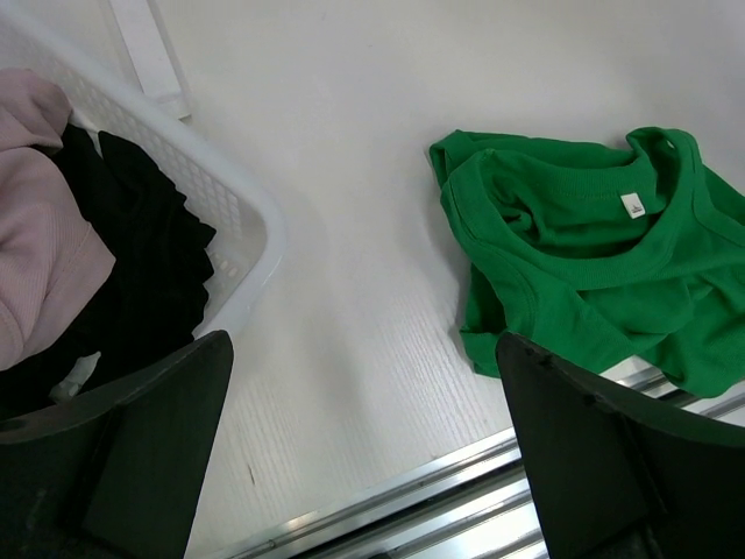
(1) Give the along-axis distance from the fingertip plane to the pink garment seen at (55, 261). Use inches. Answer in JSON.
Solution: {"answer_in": 3.6}
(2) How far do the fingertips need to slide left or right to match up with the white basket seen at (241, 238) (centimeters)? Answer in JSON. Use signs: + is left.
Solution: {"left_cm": 9.7}
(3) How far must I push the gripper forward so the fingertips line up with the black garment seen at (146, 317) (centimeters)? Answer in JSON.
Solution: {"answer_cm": 9.7}
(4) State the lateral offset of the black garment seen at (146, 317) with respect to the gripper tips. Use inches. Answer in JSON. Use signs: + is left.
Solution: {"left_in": 6.0}
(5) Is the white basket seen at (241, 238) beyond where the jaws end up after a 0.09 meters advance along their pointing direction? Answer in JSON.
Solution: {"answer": true}
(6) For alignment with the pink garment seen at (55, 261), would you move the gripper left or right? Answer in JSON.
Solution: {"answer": "left"}
